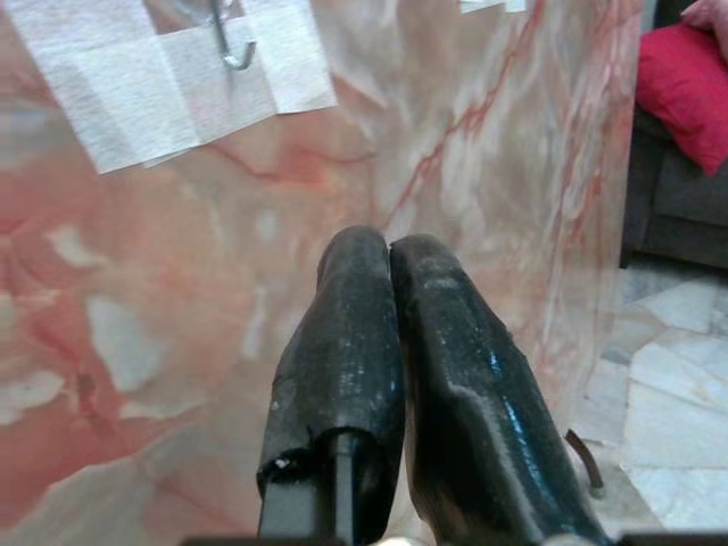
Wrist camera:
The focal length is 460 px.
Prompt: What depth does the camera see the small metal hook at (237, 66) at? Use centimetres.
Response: About 15.7 centimetres

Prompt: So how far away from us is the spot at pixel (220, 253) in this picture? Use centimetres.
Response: About 16.6 centimetres

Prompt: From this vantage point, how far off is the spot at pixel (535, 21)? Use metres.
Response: About 0.346 metres

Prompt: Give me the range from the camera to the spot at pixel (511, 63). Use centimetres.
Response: About 32.5 centimetres

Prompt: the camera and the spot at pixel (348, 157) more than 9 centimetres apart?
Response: Yes

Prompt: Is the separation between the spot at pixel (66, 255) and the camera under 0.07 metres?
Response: No

